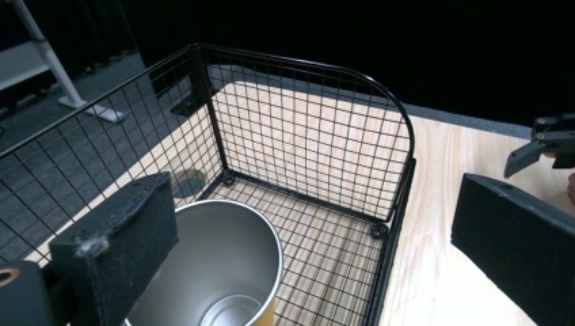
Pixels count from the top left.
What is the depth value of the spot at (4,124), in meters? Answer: approx. 1.622 meters
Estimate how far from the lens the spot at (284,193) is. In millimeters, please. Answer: approx. 342 millimeters
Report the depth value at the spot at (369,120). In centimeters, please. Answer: approx. 44.3 centimeters
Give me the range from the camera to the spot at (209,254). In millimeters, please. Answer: approx. 217 millimeters
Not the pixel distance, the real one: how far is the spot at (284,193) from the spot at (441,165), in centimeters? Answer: approx. 20.4 centimeters
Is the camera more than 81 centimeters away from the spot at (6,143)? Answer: yes
